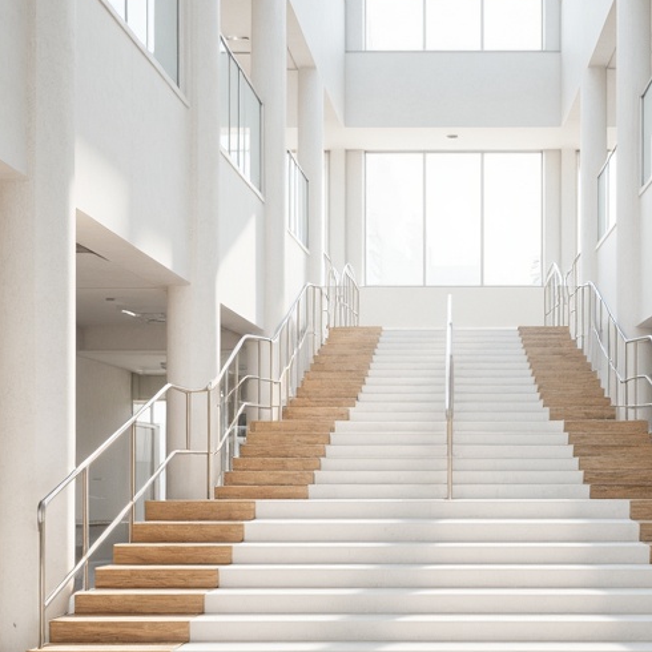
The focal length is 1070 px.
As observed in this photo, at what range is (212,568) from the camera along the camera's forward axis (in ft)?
25.8

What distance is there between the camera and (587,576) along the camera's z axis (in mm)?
7612

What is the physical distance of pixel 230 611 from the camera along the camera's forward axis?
296 inches

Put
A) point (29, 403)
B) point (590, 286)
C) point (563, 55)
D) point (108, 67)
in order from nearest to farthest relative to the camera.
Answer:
point (29, 403), point (108, 67), point (590, 286), point (563, 55)

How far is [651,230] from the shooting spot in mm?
12798

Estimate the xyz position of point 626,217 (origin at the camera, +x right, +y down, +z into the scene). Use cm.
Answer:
(388, -140, 1369)

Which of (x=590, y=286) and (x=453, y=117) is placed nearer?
(x=590, y=286)

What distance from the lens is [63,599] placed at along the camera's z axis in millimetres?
7612

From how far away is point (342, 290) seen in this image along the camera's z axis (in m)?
19.6

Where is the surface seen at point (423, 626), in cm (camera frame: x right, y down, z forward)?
(66, 204, 710)

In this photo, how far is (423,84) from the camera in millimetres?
21217

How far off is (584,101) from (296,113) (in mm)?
5130

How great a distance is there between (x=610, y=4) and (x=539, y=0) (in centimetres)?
724

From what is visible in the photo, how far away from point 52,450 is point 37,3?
2989 millimetres

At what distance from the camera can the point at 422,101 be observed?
21188 mm

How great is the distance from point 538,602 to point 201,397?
4.95m

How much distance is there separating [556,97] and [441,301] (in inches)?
179

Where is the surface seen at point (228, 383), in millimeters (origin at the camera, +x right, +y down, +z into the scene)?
(-1365, 837, 15362)

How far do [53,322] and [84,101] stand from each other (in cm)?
185

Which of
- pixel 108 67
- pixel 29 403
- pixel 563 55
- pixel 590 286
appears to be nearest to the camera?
pixel 29 403

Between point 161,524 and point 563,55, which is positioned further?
point 563,55

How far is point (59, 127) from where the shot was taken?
306 inches

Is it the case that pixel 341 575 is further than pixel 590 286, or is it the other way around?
pixel 590 286
